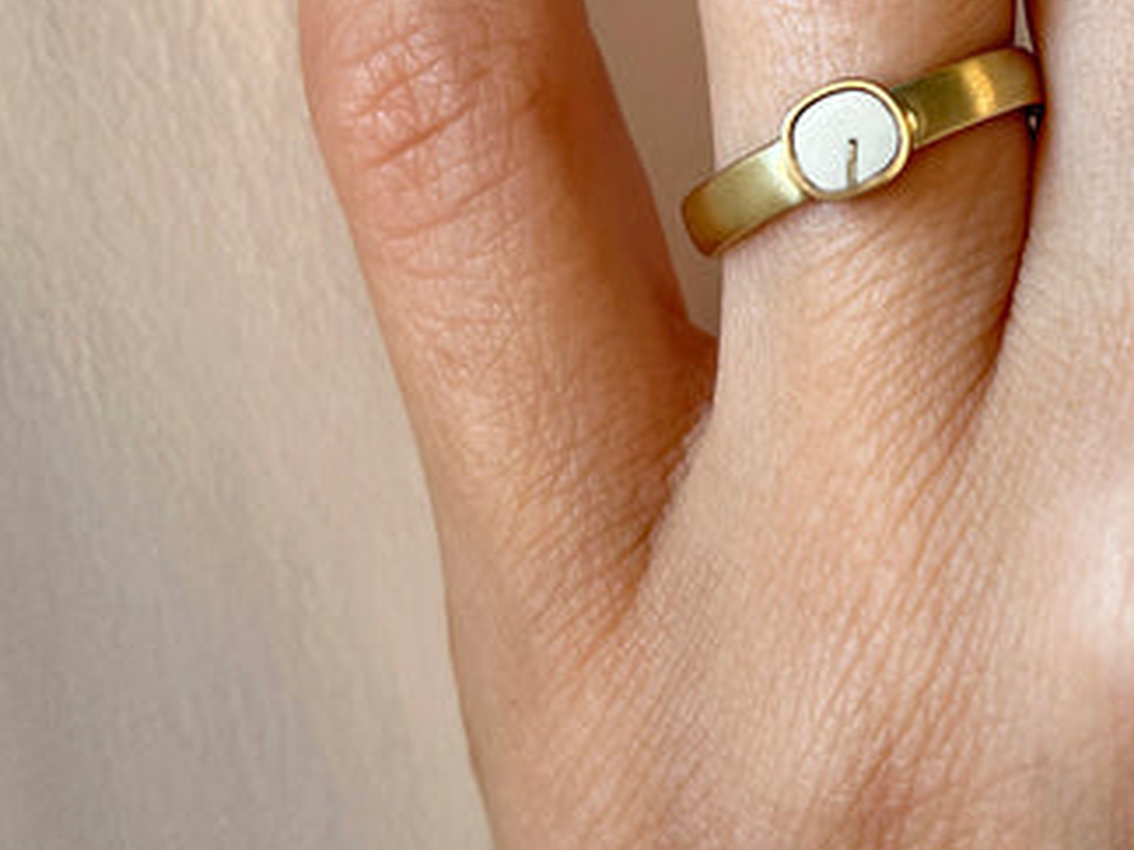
Prompt: wondering how long the gold ring at (855, 141) is
In cm, please.
Response: The length of the gold ring at (855, 141) is about 2.0 cm.

Prompt: what is distance of the gold ring at (855, 141) to the camera
In cm, please.
Response: The camera sees the gold ring at (855, 141) at a depth of 22.6 cm.

